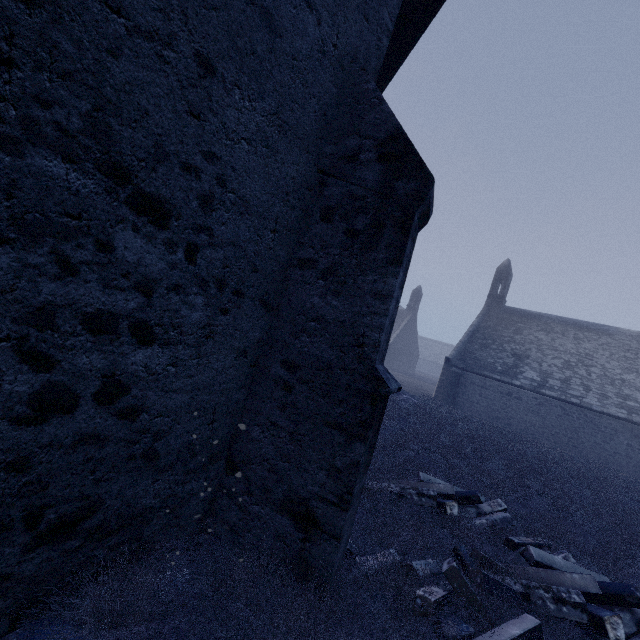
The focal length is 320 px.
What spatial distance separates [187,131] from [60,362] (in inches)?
63.9

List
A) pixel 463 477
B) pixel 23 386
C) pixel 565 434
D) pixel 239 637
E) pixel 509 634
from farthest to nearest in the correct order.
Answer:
pixel 565 434
pixel 463 477
pixel 509 634
pixel 239 637
pixel 23 386

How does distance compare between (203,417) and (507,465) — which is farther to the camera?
(507,465)

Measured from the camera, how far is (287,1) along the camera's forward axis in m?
2.43

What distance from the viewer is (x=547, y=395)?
1952 centimetres

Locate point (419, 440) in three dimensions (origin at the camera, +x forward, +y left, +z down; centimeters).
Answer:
(907, -282, 342)

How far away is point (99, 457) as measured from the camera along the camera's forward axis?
214 centimetres

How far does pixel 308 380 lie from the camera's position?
9.73 feet

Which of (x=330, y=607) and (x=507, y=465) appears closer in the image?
(x=330, y=607)

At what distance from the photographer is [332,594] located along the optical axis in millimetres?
2820

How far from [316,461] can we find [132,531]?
4.97ft

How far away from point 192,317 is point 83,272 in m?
0.76

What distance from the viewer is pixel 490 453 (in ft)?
32.7

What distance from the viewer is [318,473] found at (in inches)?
112

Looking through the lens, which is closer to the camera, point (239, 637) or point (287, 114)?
point (239, 637)

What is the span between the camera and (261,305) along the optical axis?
117 inches

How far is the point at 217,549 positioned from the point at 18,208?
3045 mm

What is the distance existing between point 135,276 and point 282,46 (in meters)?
2.10

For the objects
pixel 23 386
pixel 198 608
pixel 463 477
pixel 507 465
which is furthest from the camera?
pixel 507 465

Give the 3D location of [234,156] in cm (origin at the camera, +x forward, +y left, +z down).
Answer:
(239, 64, -122)

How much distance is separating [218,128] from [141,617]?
3462 millimetres

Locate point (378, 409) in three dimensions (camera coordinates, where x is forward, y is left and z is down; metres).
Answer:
(2.96, -0.54, 0.83)

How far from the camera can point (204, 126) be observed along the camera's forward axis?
85.4 inches
